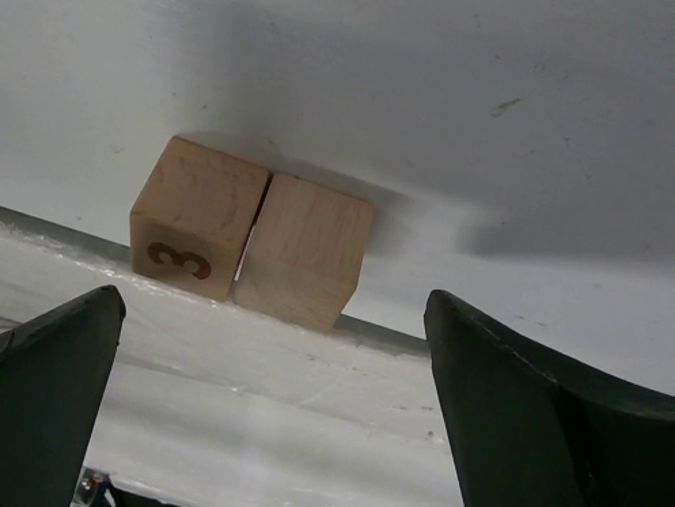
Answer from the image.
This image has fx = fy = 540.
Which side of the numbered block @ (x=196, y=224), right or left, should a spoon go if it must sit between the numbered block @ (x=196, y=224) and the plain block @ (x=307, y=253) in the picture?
Right.
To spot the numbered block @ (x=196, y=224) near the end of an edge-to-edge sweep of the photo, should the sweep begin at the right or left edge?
Right.
